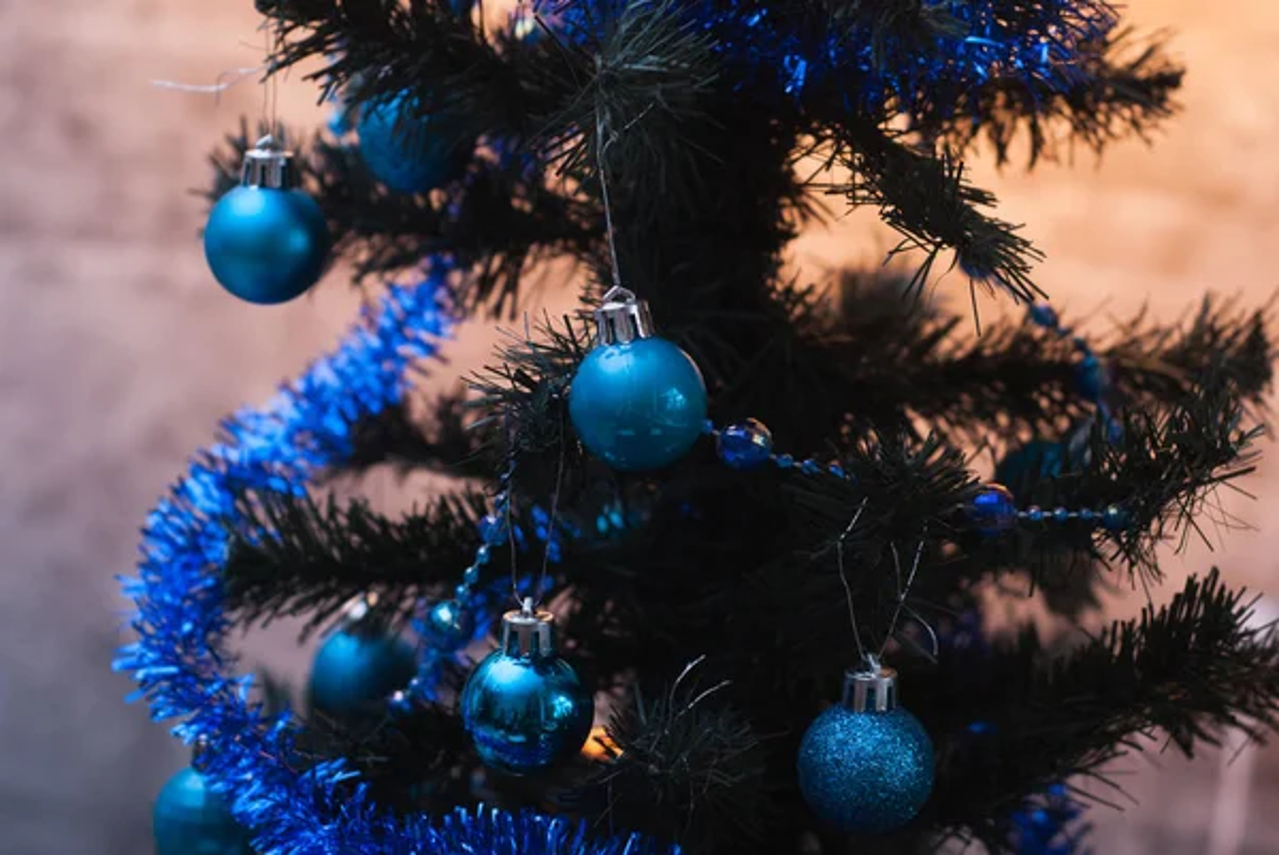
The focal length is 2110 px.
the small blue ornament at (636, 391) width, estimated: 0.029 m
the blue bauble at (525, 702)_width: 0.030 m
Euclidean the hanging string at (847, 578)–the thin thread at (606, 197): 0.104 m
